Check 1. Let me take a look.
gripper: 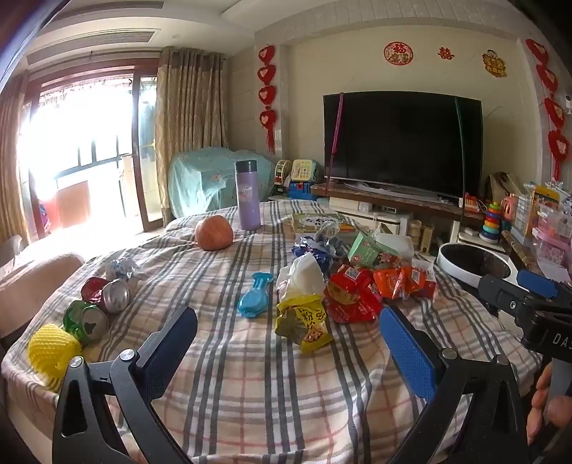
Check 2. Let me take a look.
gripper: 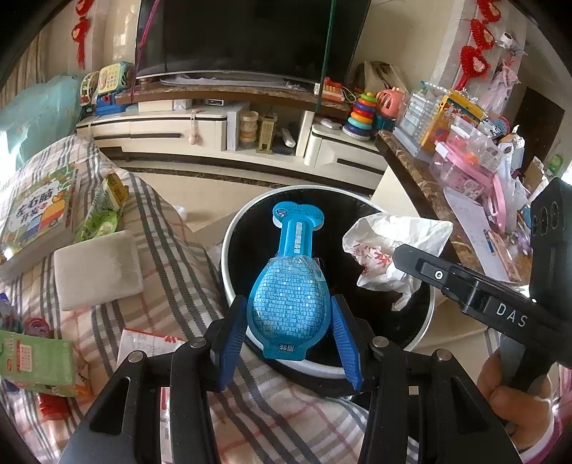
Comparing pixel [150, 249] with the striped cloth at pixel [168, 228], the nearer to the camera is pixel [150, 249].
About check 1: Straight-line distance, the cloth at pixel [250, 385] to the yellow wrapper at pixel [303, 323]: 9 centimeters.
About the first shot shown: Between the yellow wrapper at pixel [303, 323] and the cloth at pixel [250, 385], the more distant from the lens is the yellow wrapper.
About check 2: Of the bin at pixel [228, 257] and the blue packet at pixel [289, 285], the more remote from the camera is the bin.
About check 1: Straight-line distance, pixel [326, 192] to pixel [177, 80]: 211 centimeters.
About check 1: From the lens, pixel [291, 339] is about 25 centimeters away.
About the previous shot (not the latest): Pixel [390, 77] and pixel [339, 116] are 59 centimeters apart.
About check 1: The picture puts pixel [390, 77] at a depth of 122 centimeters.
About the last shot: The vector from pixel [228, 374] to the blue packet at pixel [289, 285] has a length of 6 centimeters.
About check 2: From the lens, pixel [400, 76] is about 86 centimeters away.
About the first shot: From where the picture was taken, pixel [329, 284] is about 28 centimeters away.
